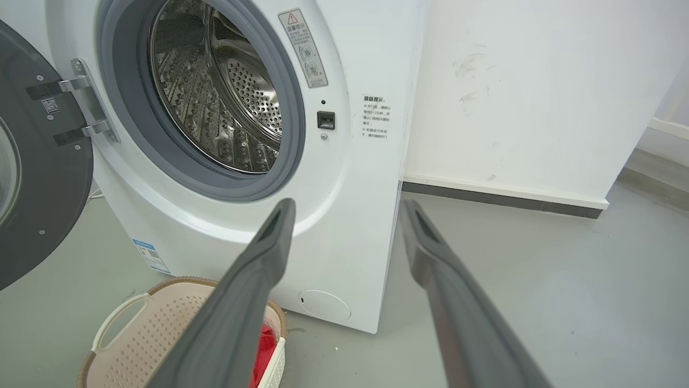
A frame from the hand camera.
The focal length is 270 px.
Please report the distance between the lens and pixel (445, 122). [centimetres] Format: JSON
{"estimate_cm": 86.1}
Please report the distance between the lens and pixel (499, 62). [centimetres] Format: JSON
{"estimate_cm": 72.6}
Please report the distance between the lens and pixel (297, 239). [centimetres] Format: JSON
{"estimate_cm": 44.7}
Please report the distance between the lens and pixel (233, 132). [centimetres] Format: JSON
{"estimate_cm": 77.9}
